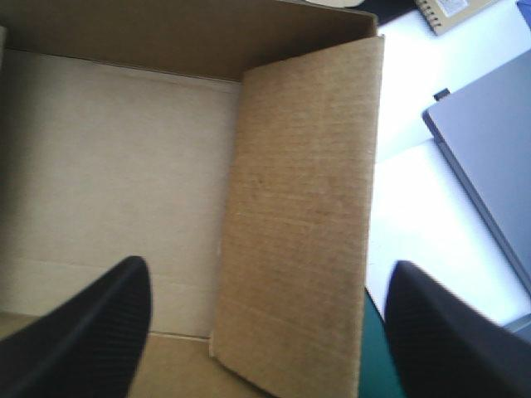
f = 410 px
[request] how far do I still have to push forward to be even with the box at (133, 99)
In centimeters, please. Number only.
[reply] 19.7
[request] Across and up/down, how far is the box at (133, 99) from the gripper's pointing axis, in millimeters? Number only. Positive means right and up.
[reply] -97, 22
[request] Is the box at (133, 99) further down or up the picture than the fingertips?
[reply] up
